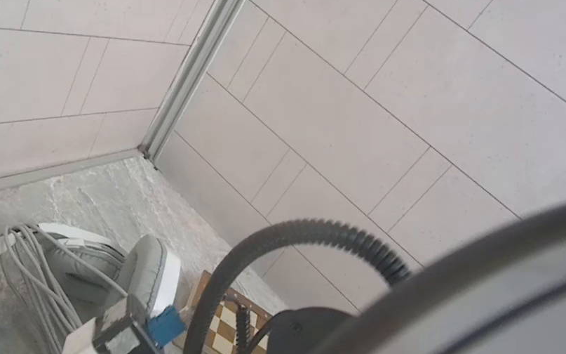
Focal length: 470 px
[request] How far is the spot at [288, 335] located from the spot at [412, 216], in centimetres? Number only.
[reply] 55.4
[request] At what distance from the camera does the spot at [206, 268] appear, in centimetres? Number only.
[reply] 71.5
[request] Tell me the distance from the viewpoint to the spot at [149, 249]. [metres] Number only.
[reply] 0.458
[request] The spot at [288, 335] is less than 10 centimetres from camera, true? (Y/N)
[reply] N
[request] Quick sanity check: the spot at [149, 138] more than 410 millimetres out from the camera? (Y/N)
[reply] Y
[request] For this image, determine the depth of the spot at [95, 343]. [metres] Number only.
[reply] 0.203
